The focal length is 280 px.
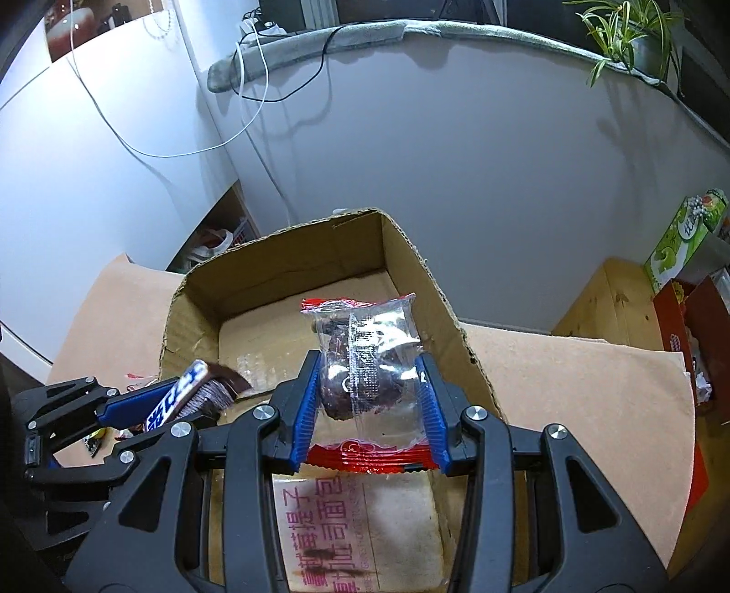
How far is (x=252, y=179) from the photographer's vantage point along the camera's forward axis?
649 mm

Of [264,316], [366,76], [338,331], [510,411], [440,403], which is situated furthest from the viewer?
[366,76]

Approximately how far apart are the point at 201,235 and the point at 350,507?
2.636 feet

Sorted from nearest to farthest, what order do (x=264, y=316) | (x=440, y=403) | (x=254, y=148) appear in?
(x=440, y=403) < (x=264, y=316) < (x=254, y=148)

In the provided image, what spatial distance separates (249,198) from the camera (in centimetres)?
70.8

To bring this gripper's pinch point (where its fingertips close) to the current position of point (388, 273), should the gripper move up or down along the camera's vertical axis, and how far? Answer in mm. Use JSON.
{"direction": "up", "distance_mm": 49}

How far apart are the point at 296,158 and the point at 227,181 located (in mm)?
210

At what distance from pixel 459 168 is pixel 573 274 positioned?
0.422 meters

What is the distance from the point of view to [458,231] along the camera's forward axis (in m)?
0.607

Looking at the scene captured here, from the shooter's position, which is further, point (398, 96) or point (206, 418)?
point (398, 96)

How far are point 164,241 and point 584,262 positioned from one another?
3.189 feet

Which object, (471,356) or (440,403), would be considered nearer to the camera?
(440,403)

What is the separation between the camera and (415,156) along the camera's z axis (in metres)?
0.493

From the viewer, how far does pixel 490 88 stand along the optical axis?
1.116ft

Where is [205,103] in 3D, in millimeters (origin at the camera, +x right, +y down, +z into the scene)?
(-374, -427, 466)

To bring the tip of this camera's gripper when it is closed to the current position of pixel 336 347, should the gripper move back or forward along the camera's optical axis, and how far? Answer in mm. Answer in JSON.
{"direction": "back", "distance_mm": 28}

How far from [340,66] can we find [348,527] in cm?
57.4

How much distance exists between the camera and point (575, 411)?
145 mm

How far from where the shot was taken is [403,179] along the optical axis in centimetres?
54.1

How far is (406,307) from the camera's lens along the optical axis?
120mm

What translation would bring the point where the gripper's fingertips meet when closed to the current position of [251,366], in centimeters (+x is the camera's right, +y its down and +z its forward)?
(-8.9, 2.3, 6.5)

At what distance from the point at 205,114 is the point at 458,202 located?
24.05 inches

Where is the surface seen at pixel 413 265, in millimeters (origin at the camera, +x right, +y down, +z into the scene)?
(28, -13, 170)

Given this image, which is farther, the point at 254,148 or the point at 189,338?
the point at 254,148

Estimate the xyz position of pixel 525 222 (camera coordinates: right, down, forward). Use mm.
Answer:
(342, -141, 527)

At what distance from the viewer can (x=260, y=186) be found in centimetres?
66.2

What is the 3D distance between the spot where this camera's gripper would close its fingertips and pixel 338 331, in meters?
0.033
